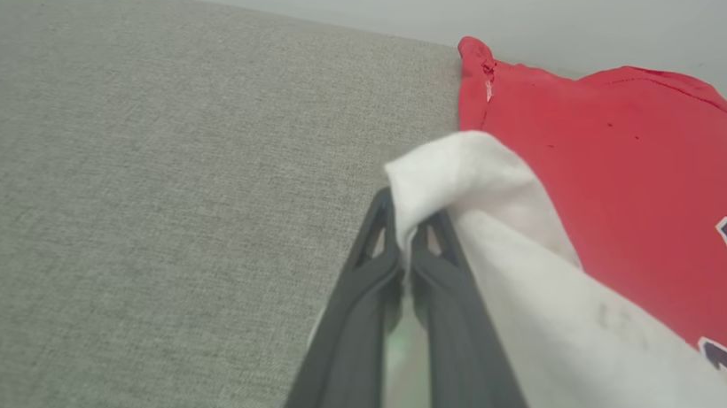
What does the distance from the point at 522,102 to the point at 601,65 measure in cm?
31.7

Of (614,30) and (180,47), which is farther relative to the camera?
(614,30)

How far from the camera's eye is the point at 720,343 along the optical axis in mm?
165

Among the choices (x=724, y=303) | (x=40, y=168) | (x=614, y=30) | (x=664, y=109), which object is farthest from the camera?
(x=614, y=30)

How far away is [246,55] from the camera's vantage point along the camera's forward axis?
30.6 cm

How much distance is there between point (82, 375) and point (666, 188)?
0.929ft

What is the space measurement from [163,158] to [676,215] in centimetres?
26.8

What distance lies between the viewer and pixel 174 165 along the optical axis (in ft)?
0.727

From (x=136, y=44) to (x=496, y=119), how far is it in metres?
0.248

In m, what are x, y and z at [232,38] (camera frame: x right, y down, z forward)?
(-0.096, -0.123, 0.326)

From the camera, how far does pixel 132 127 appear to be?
24.1 cm

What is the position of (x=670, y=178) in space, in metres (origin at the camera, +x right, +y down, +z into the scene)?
(0.183, -0.014, 0.235)

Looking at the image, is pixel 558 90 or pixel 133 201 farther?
pixel 558 90

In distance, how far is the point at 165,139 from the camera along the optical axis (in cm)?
23.4

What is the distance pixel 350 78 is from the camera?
0.294m

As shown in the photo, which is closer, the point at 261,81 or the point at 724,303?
the point at 724,303

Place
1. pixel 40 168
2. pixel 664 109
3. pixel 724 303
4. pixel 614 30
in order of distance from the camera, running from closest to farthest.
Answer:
pixel 724 303, pixel 40 168, pixel 664 109, pixel 614 30

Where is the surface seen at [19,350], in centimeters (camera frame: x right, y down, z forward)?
(-11.4, 4.9, 16.2)

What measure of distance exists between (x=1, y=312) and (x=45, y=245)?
2.9cm

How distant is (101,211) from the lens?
0.201 metres

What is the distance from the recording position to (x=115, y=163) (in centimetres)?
22.1

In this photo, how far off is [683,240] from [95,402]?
10.05 inches

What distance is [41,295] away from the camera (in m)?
0.175
